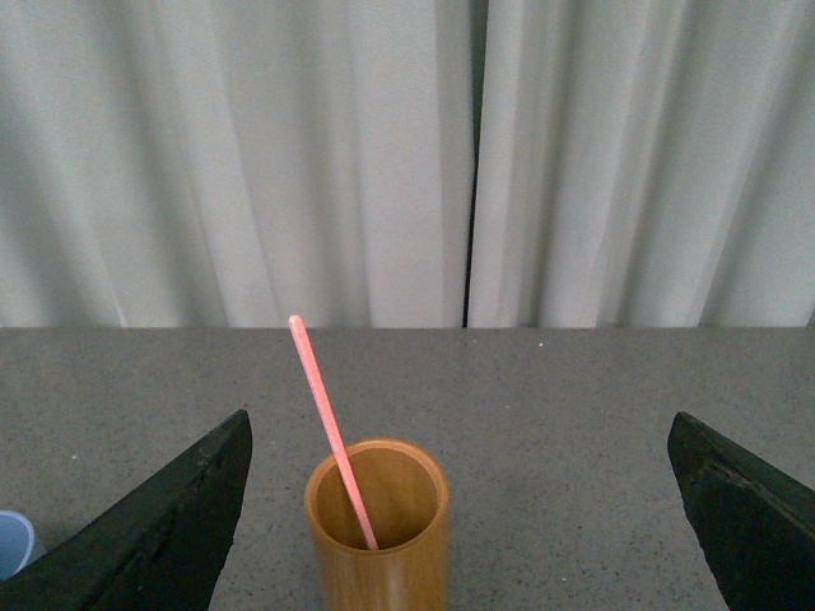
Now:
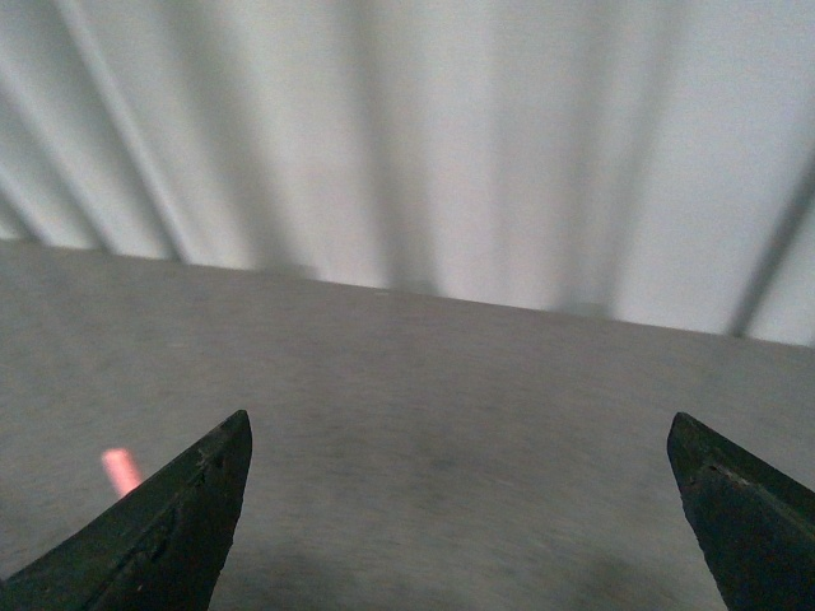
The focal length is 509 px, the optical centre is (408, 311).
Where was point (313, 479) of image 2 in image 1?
[91, 467]
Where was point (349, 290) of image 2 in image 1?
[143, 329]
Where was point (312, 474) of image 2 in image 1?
[90, 464]
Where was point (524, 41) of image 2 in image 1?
[256, 111]
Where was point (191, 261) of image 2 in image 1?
out of view
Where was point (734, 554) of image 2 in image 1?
on the gripper
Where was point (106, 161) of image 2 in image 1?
out of view
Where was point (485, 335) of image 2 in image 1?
[263, 348]
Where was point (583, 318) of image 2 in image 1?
[344, 329]
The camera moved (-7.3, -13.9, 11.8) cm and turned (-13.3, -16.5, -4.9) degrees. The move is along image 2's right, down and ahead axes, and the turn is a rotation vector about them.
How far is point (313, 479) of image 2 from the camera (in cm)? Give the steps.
Same point in image 1: (91, 467)
Lens distortion: small
Without the rotation = (91, 467) rotated by (13.3, 16.5, 4.9) degrees = (270, 315)
Disparity in y = 315 - 479 = -164 px
Pixels from centre = 315 - 311 = 4 px
Depth = (focal length * move down - pixels from centre * move ahead) / disparity = (509 * (-13.9) - 4 * 11.8) / (-164) = (-7075.1 - 47.2) / (-164) = -7122.3 / (-164) = 43.4 cm
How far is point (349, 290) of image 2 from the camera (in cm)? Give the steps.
Same point in image 1: (143, 329)
Lens distortion: small
Without the rotation = (143, 329) rotated by (13.3, 16.5, 4.9) degrees = (310, 198)
Disparity in y = 198 - 290 = -92 px
Pixels from centre = 198 - 311 = -113 px
Depth = (focal length * move down - pixels from centre * move ahead) / disparity = (509 * (-13.9) - (-113) * 11.8) / (-92) = (-7075.1 - (-1333.4)) / (-92) = -5741.7 / (-92) = 62.4 cm
